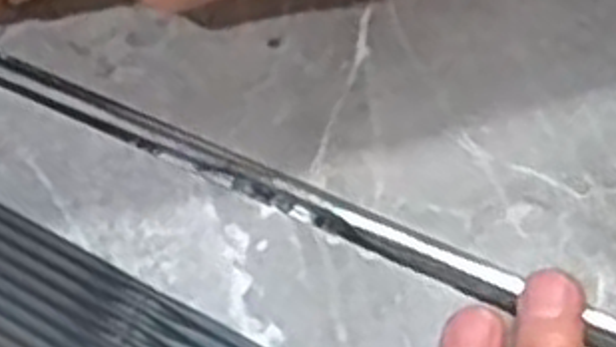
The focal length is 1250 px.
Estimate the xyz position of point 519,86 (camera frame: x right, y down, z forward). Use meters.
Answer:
(0.055, -0.022, 0.321)

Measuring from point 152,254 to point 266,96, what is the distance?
1.98 inches

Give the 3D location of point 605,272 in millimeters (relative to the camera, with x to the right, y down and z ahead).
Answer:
(74, 25, 307)

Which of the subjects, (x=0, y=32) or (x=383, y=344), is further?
(x=0, y=32)

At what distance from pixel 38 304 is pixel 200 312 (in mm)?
42

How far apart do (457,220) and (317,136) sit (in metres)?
0.042

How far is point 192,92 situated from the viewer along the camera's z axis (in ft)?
1.086

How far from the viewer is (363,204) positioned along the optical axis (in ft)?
1.042

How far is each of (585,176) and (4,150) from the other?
151 millimetres

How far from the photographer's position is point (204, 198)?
32.3cm

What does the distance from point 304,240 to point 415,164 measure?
0.113 ft

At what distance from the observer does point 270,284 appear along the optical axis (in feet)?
1.034

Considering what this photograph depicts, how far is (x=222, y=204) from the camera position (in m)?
0.322

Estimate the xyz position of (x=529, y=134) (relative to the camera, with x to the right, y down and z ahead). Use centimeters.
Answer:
(5.7, -1.0, 31.7)

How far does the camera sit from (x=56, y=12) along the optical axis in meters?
0.339

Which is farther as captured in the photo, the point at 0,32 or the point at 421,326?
the point at 0,32

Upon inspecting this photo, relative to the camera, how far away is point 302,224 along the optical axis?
31.8 cm

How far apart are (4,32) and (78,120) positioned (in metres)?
0.033

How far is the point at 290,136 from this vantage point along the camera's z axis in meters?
0.324

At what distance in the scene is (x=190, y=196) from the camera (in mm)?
323
